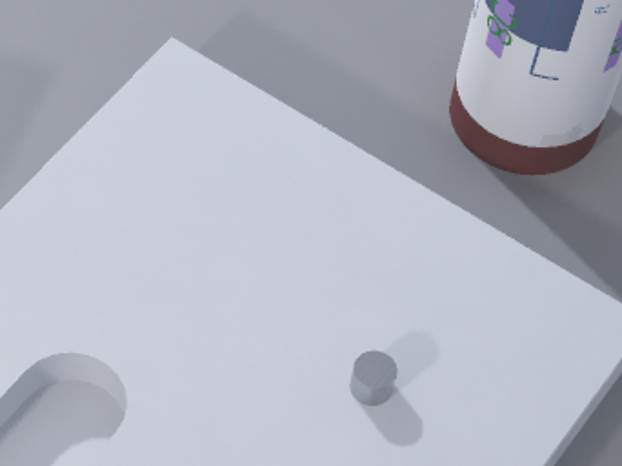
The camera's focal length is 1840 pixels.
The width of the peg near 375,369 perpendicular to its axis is 1.3 centimeters.
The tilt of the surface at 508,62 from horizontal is 90°.
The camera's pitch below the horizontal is 55°.
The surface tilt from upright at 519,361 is 90°.
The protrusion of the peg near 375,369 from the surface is 1.0 centimeters.
